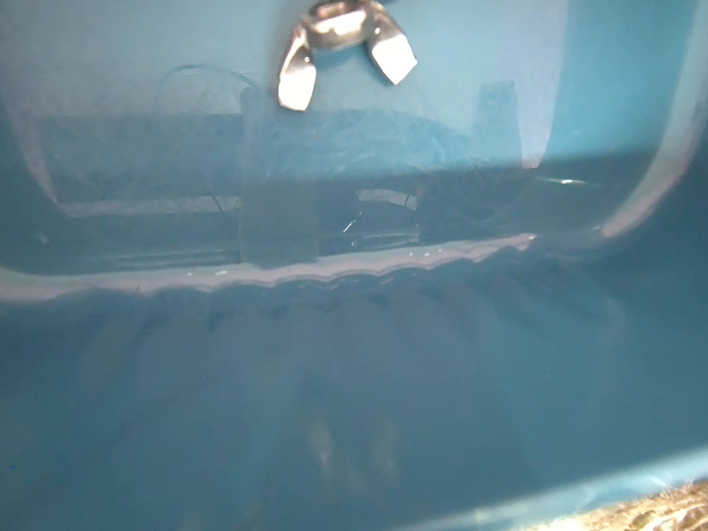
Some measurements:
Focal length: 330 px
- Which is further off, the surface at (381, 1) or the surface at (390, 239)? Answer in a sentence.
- Comparing the surface at (390, 239) and the surface at (381, 1), the more distant object is the surface at (390, 239).
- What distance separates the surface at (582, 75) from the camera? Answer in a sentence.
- The range from the camera to the surface at (582, 75) is 86 millimeters.
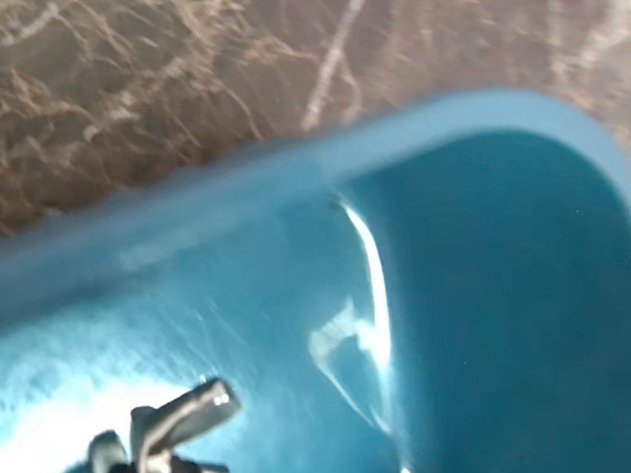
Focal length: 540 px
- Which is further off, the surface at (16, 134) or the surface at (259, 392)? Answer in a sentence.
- Comparing the surface at (259, 392) and the surface at (16, 134), the more distant object is the surface at (259, 392).
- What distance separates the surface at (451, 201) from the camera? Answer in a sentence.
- The range from the camera to the surface at (451, 201) is 135 millimeters.
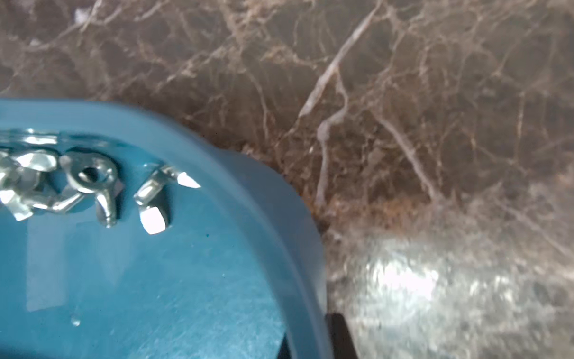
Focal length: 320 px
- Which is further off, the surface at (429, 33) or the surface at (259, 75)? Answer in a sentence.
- Comparing the surface at (259, 75) and the surface at (429, 33), the more distant object is the surface at (259, 75).
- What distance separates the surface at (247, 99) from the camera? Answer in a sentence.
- The range from the camera to the surface at (247, 99) is 128 millimeters.
